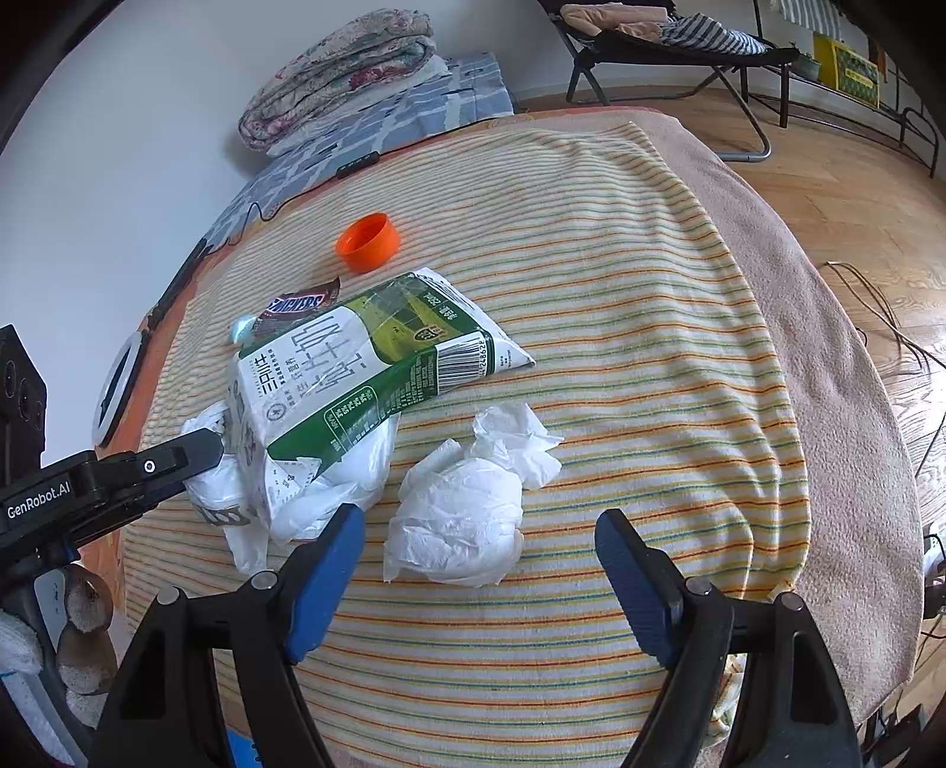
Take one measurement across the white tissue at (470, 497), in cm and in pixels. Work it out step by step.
True size: about 7.6 cm
Endpoints: (432, 580), (514, 403)
Size in pixels = sqrt((514 - 432)^2 + (580 - 403)^2) = 195 px
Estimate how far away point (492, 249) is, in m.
0.21
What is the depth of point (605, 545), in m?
0.10
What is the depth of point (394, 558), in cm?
12.3
